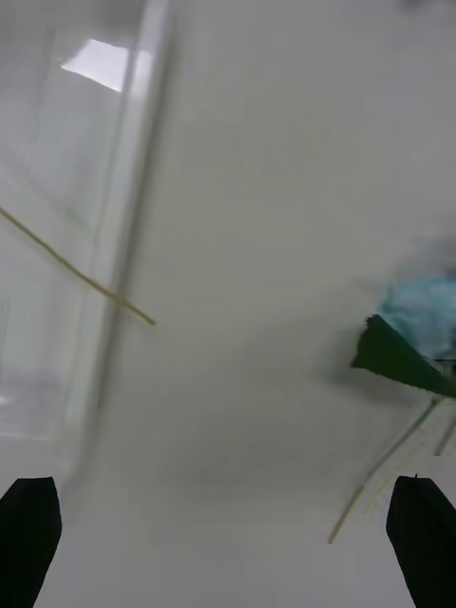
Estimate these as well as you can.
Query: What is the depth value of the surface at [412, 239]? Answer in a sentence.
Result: By my estimate, the surface at [412, 239] is 0.323 m from the camera.
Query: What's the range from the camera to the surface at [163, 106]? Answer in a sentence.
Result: The picture puts the surface at [163, 106] at a depth of 0.265 m.
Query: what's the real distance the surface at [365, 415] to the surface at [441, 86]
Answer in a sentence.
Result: Going straight from the surface at [365, 415] to the surface at [441, 86] covers 0.291 m.
